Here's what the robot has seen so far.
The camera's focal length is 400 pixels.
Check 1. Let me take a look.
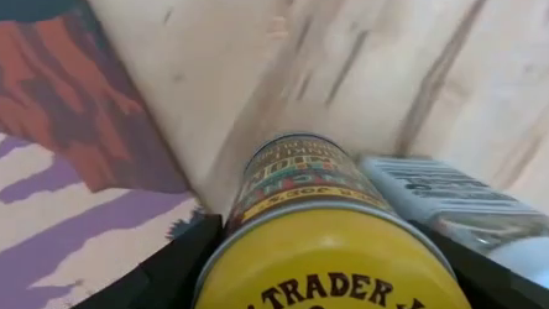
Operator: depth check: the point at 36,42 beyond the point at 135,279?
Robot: Yes.
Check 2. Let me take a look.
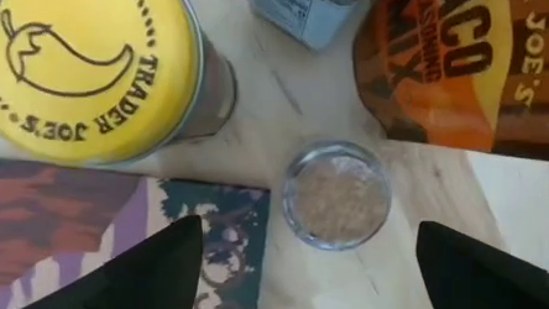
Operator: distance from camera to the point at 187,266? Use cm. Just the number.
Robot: 9
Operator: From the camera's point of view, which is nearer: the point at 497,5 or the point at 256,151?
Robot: point at 497,5
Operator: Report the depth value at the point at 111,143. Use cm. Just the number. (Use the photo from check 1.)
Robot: 17
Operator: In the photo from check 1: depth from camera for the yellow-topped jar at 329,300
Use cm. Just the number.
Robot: 6
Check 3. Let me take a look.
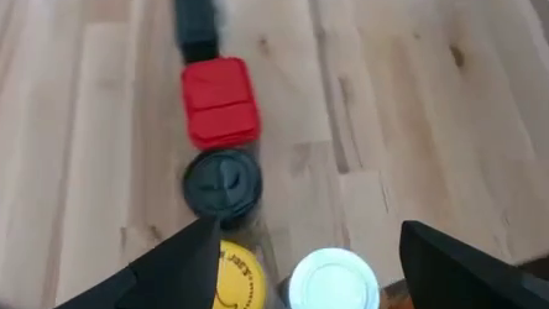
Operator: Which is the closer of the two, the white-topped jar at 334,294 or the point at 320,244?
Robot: white-topped jar at 334,294
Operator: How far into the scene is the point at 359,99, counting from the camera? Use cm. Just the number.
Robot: 37
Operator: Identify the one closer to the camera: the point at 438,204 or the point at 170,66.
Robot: point at 438,204
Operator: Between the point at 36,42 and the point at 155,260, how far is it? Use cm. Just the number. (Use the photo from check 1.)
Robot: 13
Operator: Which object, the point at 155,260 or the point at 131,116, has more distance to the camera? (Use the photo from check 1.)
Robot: point at 131,116
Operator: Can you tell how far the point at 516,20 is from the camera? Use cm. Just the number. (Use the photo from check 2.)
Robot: 9
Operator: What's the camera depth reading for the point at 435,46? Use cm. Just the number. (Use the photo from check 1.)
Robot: 18
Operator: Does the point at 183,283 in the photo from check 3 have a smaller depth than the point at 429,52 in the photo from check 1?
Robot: Yes.
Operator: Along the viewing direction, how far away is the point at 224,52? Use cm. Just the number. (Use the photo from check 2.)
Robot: 19
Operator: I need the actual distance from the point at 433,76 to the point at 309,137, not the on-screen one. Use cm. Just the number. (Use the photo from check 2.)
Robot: 7
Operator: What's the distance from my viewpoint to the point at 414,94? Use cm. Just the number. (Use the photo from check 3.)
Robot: 37
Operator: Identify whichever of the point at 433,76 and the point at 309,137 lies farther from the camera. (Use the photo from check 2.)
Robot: point at 309,137
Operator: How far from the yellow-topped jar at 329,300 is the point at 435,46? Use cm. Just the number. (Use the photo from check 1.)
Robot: 15
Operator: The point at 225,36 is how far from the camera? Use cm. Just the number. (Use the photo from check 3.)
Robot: 39
